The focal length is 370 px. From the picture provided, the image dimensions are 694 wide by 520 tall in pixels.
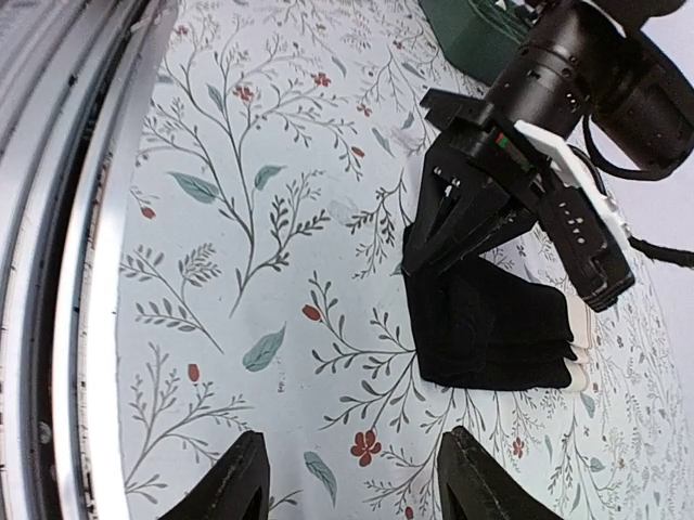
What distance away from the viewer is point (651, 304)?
443 millimetres

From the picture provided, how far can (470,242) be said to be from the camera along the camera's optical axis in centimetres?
20.3

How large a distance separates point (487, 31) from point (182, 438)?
19.30 inches

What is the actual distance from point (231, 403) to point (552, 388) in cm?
24.2

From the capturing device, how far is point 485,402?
0.222m

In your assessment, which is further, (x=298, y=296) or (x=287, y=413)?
(x=298, y=296)

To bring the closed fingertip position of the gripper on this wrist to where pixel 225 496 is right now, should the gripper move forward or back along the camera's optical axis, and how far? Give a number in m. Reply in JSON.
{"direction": "back", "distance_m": 0.031}

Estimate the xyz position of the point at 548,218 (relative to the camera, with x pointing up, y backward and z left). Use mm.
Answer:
(16, -139, -83)

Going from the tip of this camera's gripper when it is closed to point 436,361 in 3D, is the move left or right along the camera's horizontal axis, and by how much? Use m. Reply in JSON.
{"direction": "right", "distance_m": 0.051}

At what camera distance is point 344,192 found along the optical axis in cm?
24.4

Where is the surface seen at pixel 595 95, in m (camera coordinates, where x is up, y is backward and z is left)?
(0.095, -0.170, -0.146)

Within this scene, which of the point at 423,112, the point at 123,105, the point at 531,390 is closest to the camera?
the point at 123,105

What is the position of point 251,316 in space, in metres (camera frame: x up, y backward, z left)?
(-0.030, -0.180, 0.049)

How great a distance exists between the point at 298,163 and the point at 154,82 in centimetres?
12.0

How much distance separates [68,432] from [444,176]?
23.3 centimetres

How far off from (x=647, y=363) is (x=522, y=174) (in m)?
0.408

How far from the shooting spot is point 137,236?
169 mm

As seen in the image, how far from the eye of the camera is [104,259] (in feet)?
0.514

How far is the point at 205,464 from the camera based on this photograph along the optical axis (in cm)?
13.9

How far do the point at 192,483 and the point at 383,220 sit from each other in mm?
195

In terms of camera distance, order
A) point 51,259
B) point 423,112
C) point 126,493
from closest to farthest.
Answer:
point 126,493
point 51,259
point 423,112

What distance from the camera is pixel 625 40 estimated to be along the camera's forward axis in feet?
0.503

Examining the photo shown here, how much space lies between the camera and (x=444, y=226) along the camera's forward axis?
19.8 centimetres

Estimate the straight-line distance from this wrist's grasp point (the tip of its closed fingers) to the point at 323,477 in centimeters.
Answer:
8.8

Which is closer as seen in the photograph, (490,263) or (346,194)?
(346,194)

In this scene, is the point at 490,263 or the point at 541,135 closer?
the point at 541,135

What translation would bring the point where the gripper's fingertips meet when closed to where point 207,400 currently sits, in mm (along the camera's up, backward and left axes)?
(-14, -60, 66)
